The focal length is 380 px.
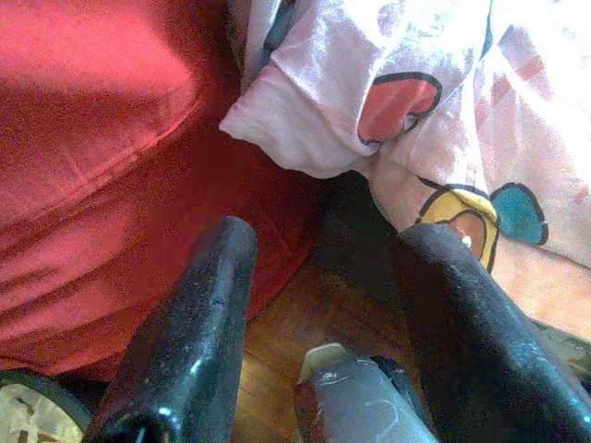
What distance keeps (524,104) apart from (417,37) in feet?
0.291

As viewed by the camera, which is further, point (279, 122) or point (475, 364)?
point (279, 122)

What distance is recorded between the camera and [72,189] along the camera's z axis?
17.8 cm

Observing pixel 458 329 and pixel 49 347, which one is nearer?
pixel 458 329

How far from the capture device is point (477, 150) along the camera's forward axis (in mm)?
242

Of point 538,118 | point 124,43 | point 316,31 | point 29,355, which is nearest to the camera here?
point 124,43

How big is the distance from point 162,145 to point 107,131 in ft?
0.157

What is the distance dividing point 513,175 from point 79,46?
251 mm

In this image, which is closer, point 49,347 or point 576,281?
point 576,281

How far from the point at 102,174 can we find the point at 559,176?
27.1 centimetres

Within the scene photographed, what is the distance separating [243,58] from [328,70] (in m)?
0.060

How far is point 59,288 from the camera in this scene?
23.5 cm

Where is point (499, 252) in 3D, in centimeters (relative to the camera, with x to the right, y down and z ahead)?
(15.1, 2.3, 27.1)

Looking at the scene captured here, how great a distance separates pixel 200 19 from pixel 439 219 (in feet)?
0.627

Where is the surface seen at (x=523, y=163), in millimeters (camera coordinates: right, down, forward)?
(150, -38, 241)

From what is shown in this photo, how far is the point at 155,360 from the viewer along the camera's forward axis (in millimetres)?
56

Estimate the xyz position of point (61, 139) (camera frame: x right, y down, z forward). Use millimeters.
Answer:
(-95, -33, 151)

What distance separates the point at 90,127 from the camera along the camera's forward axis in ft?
0.522

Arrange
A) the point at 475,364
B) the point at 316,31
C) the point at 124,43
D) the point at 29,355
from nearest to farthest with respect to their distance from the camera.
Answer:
the point at 475,364
the point at 124,43
the point at 316,31
the point at 29,355

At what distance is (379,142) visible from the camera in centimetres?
27.5

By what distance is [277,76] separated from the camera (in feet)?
0.675

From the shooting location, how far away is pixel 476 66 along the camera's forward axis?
0.797 feet

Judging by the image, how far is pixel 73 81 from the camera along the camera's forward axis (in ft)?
0.443
